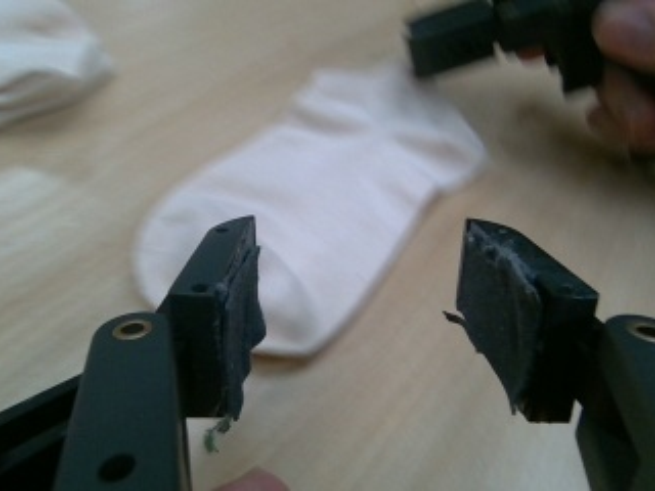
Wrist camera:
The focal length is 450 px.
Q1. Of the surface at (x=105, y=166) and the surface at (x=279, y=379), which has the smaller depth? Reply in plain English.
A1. That's the surface at (x=279, y=379).

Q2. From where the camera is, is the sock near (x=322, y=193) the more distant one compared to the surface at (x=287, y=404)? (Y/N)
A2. Y.

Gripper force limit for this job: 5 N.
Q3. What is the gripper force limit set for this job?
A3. 5 N

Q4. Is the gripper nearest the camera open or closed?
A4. The gripper is open, with a wide gap between its jaws.

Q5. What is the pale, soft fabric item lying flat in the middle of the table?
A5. A sock

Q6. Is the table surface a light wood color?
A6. Yes, it is.

